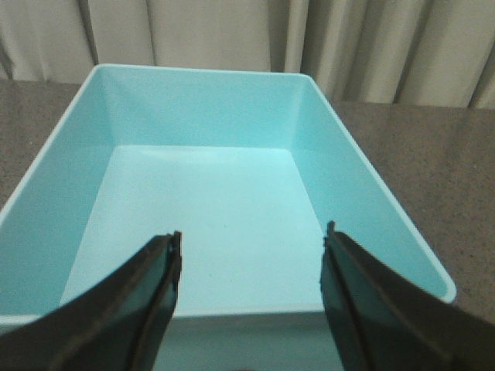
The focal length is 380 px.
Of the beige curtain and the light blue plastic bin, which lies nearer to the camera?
the light blue plastic bin
